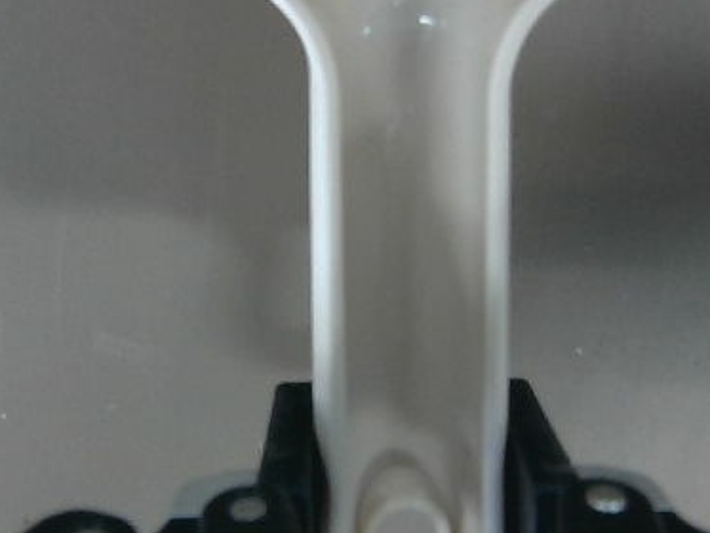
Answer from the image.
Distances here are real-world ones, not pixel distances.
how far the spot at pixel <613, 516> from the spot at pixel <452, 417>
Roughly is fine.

Around 5 cm, point to point.

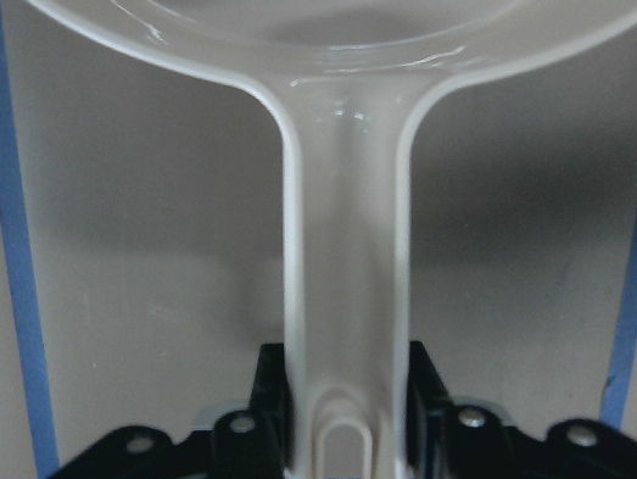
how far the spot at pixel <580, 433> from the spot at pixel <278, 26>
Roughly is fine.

Around 15 cm, point to point.

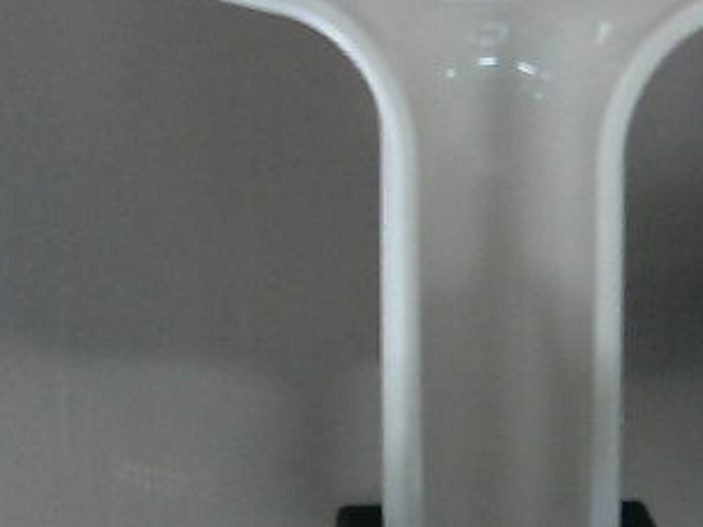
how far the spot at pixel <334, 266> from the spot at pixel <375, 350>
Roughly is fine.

Around 2 cm, point to point.

